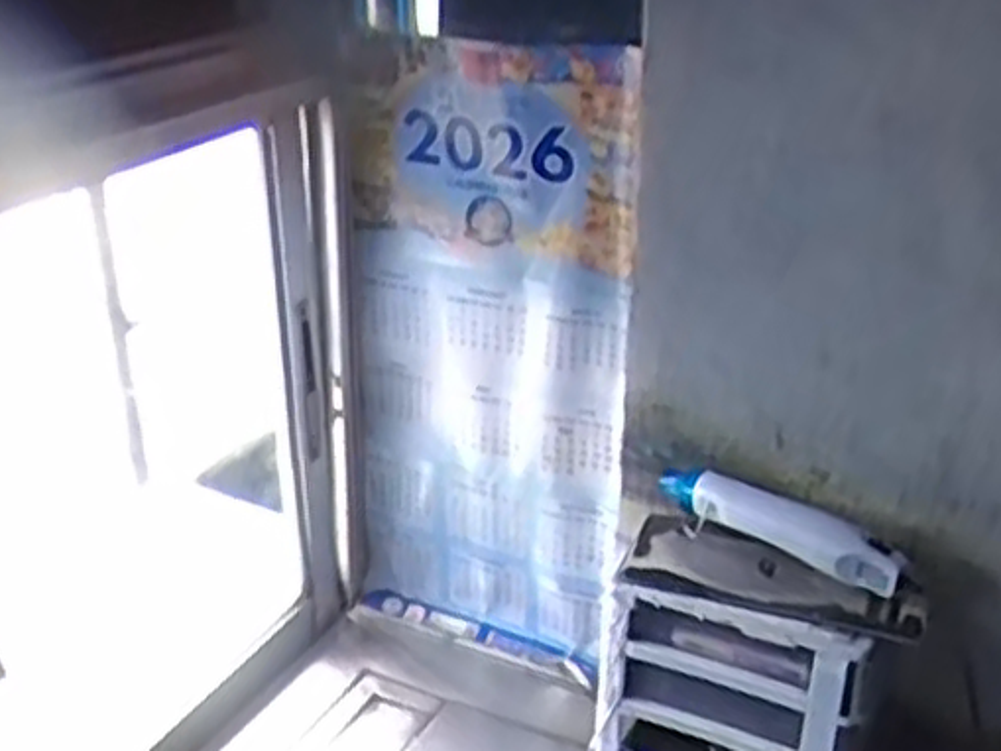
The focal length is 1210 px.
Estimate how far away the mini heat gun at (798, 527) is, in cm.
103.1
